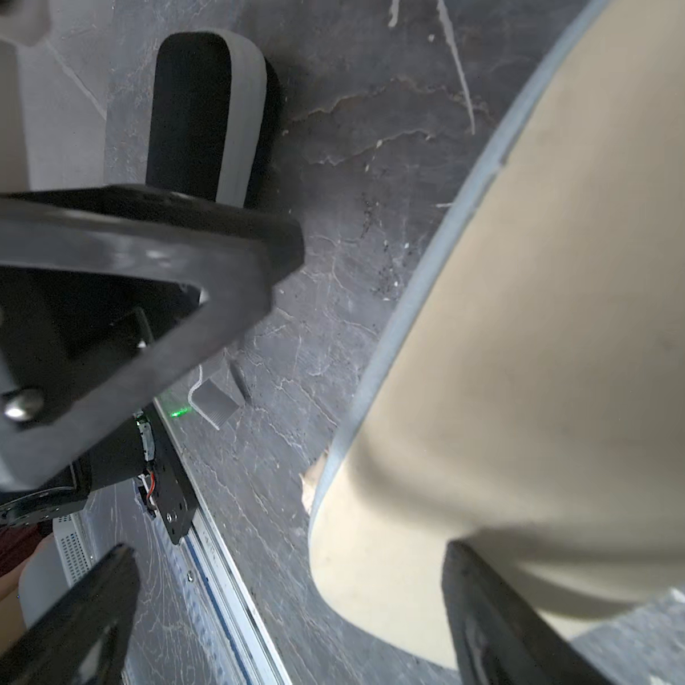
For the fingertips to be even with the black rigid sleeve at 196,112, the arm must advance 0.153 m.
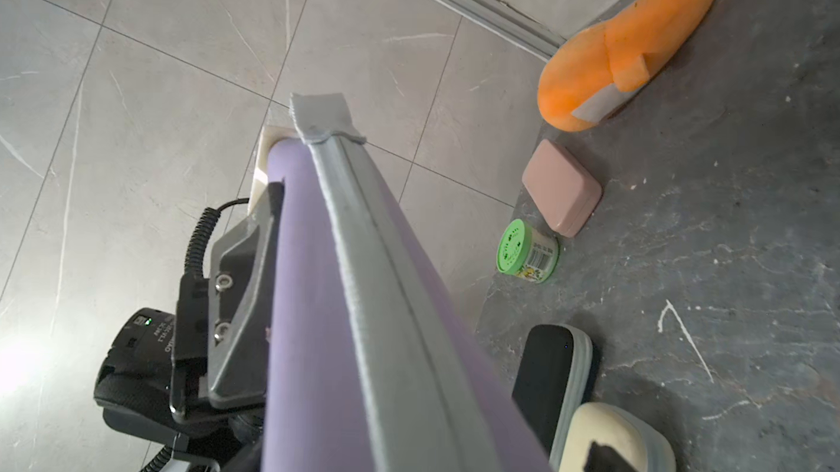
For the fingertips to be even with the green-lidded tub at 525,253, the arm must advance 0.356 m.
